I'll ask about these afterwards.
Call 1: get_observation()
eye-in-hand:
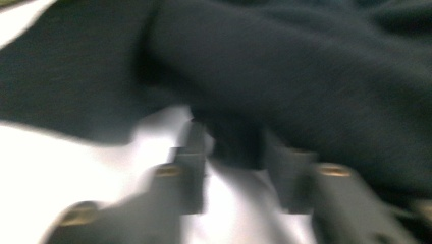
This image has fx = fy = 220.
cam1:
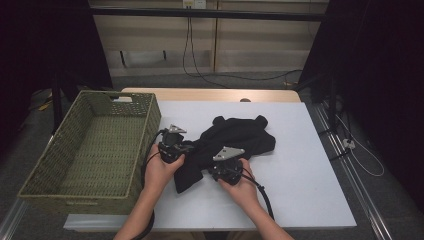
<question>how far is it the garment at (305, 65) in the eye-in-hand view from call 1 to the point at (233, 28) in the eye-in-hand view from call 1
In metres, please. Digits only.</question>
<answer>0.032</answer>
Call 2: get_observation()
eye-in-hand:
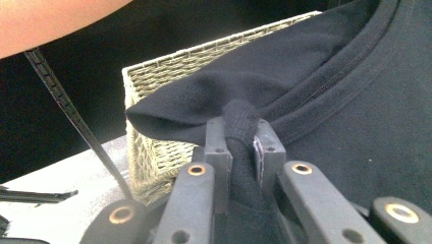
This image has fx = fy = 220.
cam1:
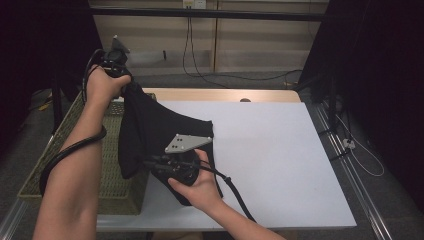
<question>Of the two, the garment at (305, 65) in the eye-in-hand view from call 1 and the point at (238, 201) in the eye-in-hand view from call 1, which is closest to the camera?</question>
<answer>garment at (305, 65) in the eye-in-hand view from call 1</answer>
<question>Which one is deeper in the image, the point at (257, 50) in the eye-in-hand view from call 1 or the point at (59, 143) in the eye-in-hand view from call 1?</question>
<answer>point at (59, 143) in the eye-in-hand view from call 1</answer>
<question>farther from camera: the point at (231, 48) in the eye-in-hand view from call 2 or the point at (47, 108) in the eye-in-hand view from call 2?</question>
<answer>point at (47, 108) in the eye-in-hand view from call 2</answer>
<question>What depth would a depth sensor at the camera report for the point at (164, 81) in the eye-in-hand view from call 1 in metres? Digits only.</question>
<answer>0.102</answer>
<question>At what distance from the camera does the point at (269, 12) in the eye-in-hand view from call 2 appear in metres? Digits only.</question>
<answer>1.140</answer>
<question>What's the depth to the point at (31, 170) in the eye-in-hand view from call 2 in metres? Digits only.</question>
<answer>1.244</answer>
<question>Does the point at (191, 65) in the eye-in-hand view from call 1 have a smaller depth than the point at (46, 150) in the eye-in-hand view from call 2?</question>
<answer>yep</answer>
